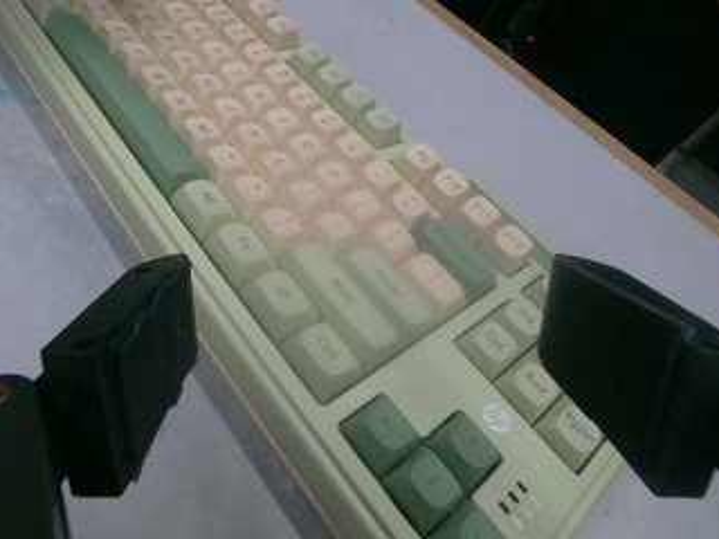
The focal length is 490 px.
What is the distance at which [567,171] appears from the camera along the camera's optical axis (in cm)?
36.5

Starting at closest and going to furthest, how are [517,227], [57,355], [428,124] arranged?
1. [57,355]
2. [517,227]
3. [428,124]

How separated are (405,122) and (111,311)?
0.922ft

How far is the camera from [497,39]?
69.91 inches

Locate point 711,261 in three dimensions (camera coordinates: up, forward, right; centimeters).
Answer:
(0.6, 35.9, 24.8)

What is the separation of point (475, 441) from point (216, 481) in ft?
0.257

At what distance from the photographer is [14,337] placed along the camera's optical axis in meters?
0.143

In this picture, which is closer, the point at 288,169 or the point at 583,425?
the point at 583,425

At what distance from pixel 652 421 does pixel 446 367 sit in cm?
9.7

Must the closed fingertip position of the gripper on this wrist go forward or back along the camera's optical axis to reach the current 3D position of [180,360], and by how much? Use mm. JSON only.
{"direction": "back", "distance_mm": 22}

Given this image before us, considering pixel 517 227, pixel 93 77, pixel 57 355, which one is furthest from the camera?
pixel 517 227

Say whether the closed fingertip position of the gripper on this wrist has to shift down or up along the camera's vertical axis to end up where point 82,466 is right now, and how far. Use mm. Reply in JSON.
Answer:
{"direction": "down", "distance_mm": 21}

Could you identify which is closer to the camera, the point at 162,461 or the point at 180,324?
the point at 180,324

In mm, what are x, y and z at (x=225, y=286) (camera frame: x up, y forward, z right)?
(-6, 160, -44)

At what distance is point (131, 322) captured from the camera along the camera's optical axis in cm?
7.1

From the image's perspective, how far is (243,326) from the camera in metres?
0.153

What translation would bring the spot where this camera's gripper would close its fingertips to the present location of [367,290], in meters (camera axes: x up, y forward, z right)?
(-0.001, 0.062, 0.001)

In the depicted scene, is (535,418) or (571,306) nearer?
(571,306)

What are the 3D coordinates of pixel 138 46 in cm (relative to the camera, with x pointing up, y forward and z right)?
(10.2, 21.5, -10.0)

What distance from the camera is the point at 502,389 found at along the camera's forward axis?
171mm

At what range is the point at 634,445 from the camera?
0.254 ft

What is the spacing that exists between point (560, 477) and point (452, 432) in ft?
0.133

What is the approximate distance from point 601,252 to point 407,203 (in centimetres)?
16.6

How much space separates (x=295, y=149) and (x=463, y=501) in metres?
0.147

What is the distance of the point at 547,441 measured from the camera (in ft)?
0.542

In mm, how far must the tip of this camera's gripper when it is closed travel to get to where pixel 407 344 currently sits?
61

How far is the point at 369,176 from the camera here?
210 mm
